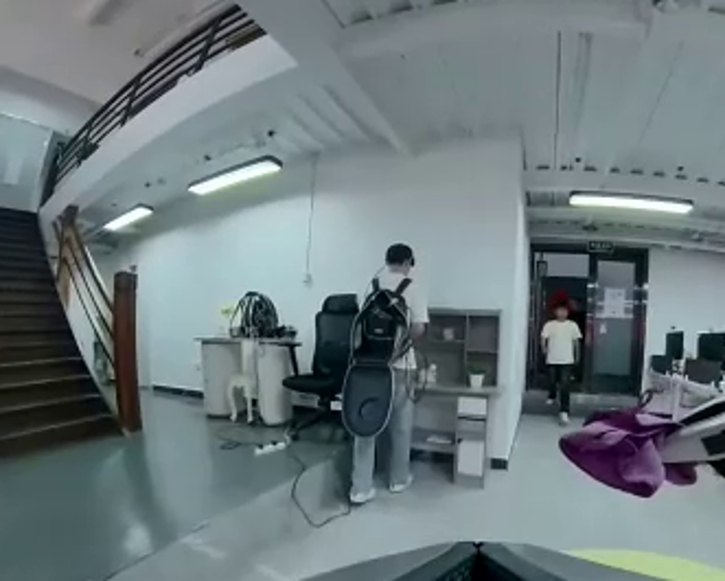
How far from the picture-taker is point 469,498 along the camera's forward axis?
5.939 feet

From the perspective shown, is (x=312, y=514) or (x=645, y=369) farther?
(x=645, y=369)

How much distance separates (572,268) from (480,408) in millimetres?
3393

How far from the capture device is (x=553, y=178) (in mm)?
2987

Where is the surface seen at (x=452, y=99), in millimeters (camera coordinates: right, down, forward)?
(580, -1472, 2419)

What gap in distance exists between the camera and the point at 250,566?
1271mm

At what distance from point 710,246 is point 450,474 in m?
4.571

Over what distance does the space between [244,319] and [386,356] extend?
1.538m

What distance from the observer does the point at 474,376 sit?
2243mm

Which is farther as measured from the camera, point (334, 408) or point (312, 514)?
point (334, 408)

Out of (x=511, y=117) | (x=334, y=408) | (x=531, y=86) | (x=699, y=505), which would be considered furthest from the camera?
(x=334, y=408)

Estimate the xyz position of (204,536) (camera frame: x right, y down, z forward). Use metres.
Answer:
(-0.747, 0.955, 1.184)

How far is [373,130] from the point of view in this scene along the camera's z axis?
9.964 ft

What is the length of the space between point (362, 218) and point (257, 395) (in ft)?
6.028

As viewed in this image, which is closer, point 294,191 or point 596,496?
point 596,496

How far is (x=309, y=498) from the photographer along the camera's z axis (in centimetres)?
176.2

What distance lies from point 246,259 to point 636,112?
12.699ft

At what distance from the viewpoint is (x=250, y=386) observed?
303.5 cm

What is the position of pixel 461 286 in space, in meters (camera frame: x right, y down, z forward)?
(0.768, -0.053, 2.600)

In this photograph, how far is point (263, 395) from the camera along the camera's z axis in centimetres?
286.3

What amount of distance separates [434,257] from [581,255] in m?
2.943

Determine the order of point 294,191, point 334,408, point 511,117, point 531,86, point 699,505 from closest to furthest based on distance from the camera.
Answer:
point 699,505 → point 531,86 → point 511,117 → point 334,408 → point 294,191

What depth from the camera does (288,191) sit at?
3676mm
